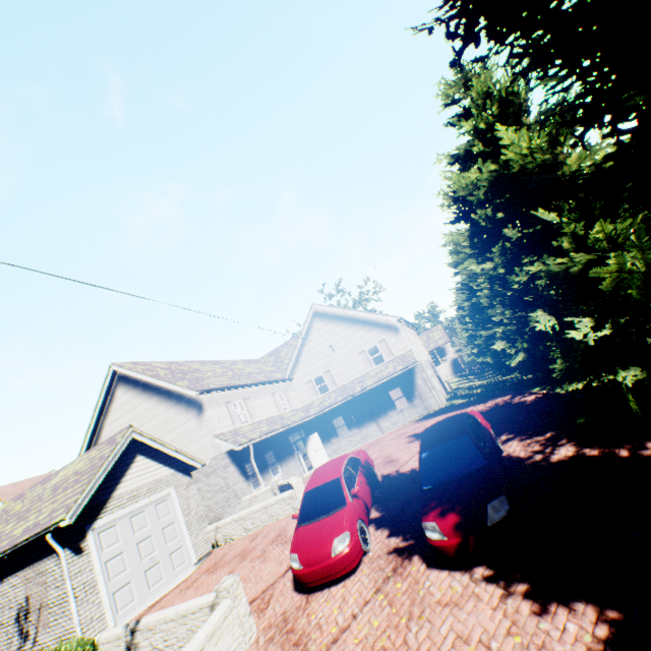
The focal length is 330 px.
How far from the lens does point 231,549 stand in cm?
1260

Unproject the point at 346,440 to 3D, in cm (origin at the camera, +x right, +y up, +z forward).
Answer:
(159, -878, 2475)

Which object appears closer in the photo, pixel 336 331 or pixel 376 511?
pixel 376 511

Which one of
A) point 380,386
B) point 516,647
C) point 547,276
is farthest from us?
point 380,386

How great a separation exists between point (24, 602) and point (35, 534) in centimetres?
240

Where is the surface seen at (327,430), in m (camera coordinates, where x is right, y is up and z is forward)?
(0.12, -8.21, 25.38)

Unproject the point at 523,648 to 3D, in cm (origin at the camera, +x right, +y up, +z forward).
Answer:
(264, -431, 434)

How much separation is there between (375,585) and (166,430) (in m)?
15.4

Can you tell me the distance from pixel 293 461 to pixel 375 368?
28.4 ft

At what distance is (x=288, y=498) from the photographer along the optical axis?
1260cm

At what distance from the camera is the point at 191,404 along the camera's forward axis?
17969 mm

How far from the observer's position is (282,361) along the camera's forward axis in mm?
30094

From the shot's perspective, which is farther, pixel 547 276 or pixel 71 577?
pixel 71 577

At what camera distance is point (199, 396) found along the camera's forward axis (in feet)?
58.4

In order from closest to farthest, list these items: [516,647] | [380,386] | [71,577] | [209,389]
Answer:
[516,647] < [71,577] < [209,389] < [380,386]

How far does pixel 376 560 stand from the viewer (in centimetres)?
759

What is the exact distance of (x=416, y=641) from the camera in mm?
5234

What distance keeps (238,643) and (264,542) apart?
4202 mm

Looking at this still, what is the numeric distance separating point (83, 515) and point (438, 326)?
68932mm

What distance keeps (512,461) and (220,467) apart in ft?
45.5

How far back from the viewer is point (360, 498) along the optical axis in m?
9.12

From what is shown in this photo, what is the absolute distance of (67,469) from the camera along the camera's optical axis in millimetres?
13453
